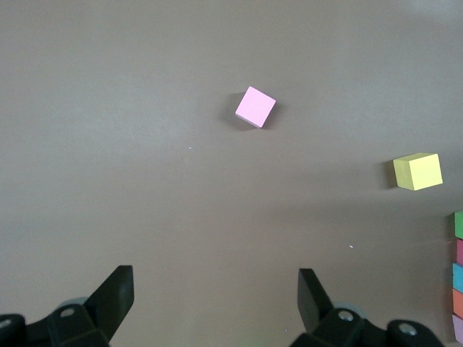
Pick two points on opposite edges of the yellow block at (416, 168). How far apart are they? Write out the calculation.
Real size ≈ 7.5 cm
Edges: (414, 154), (421, 188)
Apparent size = √((421 − 414)² + (188 − 154)²) = 35 px
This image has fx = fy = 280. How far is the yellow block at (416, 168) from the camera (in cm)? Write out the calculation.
Distance from the camera = focal length × real size ÷ apparent size = 280 × 7.5 ÷ 35 = 60.0 cm
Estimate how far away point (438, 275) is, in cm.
66.0
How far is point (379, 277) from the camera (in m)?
0.661
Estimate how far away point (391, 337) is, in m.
0.097
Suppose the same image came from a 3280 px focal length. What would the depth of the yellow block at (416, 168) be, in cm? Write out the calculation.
Distance from the camera = focal length × real size ÷ apparent size = 3280 × 7.5 ÷ 35 = 702.9 cm
